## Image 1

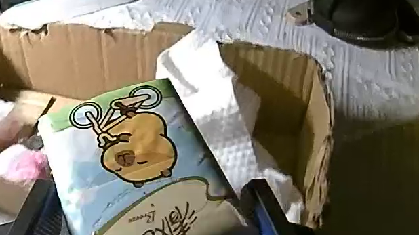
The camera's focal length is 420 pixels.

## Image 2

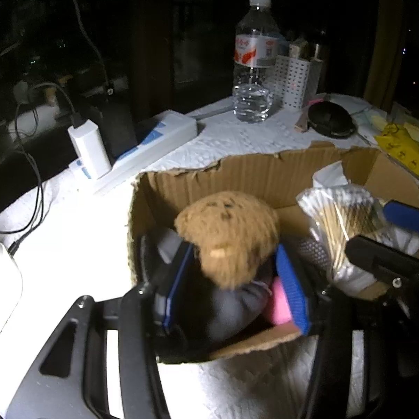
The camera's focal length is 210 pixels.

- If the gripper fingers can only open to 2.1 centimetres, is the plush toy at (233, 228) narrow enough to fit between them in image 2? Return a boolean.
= false
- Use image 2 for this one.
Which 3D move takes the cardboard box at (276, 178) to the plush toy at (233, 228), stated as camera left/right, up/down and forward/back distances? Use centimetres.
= 3.8 to the left, 3.1 down, 8.2 back
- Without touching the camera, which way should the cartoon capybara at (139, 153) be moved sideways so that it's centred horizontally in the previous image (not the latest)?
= right
